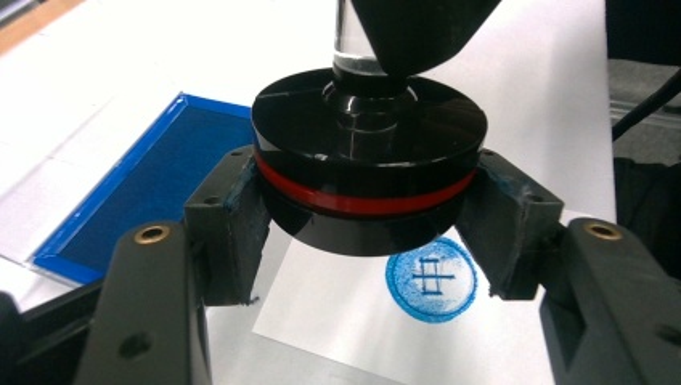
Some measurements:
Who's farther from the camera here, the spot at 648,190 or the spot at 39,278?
The spot at 648,190
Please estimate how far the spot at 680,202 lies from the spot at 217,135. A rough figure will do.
34 centimetres
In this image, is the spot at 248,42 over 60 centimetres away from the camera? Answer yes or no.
No
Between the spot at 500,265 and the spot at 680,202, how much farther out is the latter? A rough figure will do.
19 centimetres
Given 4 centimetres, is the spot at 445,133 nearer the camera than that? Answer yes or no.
No
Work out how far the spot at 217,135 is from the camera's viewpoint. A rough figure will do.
22 centimetres
